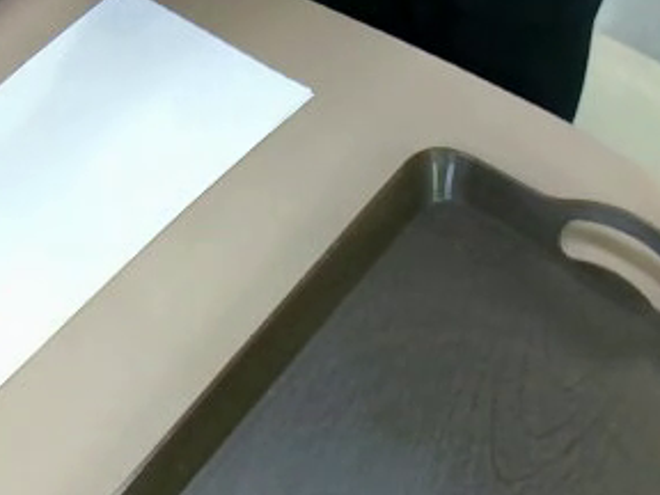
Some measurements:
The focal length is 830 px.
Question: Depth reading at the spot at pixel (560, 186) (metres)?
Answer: approximately 0.52m

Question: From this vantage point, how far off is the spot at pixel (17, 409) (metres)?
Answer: approximately 0.47m

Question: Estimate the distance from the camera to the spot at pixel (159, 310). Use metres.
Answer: approximately 0.50m

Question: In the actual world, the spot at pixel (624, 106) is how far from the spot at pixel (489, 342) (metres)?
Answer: approximately 1.44m

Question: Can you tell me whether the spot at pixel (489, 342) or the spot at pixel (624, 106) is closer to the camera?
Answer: the spot at pixel (489, 342)

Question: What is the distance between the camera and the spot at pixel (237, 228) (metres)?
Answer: approximately 0.52m

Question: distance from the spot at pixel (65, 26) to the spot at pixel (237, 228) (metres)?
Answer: approximately 0.27m

